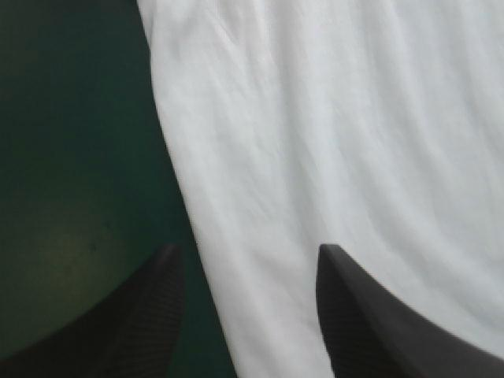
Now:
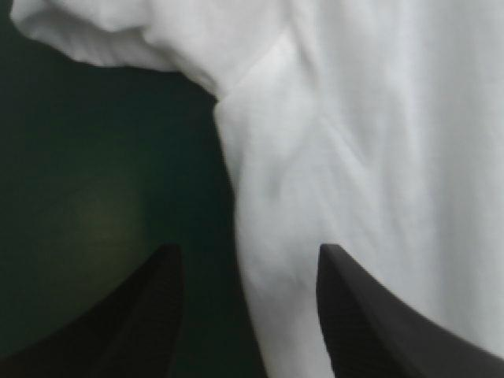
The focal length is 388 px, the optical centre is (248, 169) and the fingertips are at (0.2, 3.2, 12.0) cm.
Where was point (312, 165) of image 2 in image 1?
[201, 41]
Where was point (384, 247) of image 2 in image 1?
[251, 98]
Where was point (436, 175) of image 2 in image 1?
[278, 49]
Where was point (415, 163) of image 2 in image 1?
[264, 39]
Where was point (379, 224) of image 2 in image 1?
[247, 82]
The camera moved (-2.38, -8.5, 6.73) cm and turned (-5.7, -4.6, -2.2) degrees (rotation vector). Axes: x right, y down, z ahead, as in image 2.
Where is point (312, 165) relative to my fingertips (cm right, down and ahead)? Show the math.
In image 1: (201, 41)
Lens distortion: small
Corrected for the turn = (201, 41) rotated by (5.7, 4.6, 2.2) degrees = (237, -4)
Disparity in y = -4 - 165 = -169 px
Pixels from centre = -4 - 169 = -173 px
Depth = (focal length * move down - pixels from centre * move ahead) / disparity = (388 * (-8.5) - (-173) * 6.73) / (-169) = (-3298 - (-1164.29)) / (-169) = -2133.71 / (-169) = 12.6 cm
Right of the camera = (x - centre x) * depth / focal length = (312 - 248) * 12.6 / 388 = 2.1 cm
Down from the camera = (y - centre y) * depth / focal length = (165 - 169) * 12.6 / 388 = -0.1 cm
From the fingertips = (right, down, depth) - fingertips = (2.1, -0.1, 12.6) - (0.2, 3.2, 12.0) = (1.9, -3.3, 0.6) cm
Is that point where the fingertips would close? no
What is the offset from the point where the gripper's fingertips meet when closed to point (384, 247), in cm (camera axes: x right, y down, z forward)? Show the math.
In image 1: (251, 98)
Lens distortion: small
Corrected for the turn = (251, 98) rotated by (5.7, 4.6, 2.2) degrees = (286, 58)
Disparity in y = 58 - 247 = -189 px
Pixels from centre = 58 - 169 = -111 px
Depth = (focal length * move down - pixels from centre * move ahead) / disparity = (388 * (-8.5) - (-111) * 6.73) / (-189) = (-3298 - (-747.03)) / (-189) = -2550.97 / (-189) = 13.5 cm
Right of the camera = (x - centre x) * depth / focal length = (384 - 248) * 13.5 / 388 = 4.7 cm
Down from the camera = (y - centre y) * depth / focal length = (247 - 169) * 13.5 / 388 = 2.7 cm
From the fingertips = (right, down, depth) - fingertips = (4.7, 2.7, 13.5) - (0.2, 3.2, 12.0) = (4.5, -0.5, 1.5) cm
Is that point where the fingertips would close? no
